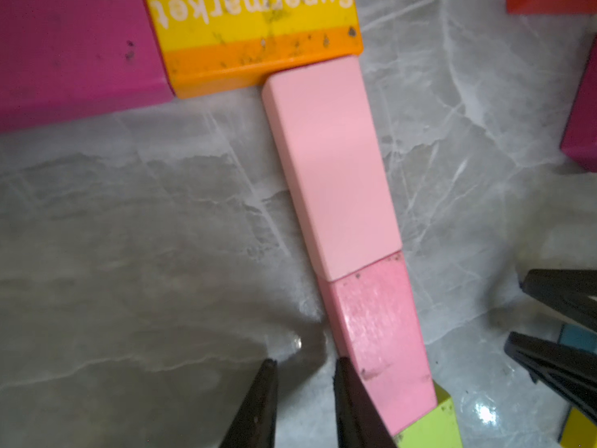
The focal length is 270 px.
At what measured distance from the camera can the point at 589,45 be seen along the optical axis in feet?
0.427

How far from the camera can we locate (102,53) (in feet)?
0.211

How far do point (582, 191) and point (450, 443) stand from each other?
13.4 cm

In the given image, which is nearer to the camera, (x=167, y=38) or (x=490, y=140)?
(x=167, y=38)

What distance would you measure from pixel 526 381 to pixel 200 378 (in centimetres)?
16.0

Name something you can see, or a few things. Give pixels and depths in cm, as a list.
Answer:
- dark pink block (378, 334): 9.2 cm

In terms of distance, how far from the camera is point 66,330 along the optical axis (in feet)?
0.264

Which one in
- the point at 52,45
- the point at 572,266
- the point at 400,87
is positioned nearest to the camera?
the point at 52,45

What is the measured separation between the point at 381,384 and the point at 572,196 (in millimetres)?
136

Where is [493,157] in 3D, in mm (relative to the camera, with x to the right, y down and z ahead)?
(87, -28, 119)

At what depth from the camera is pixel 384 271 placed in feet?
0.298

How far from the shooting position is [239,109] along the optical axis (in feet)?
0.288

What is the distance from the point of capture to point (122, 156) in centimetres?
8.0

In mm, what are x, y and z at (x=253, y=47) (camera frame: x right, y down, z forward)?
(-12, -45, 74)

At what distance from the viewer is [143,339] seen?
86 mm

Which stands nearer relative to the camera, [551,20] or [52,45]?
[52,45]

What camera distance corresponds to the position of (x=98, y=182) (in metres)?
0.079

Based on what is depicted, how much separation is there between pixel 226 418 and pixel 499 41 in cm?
17.8
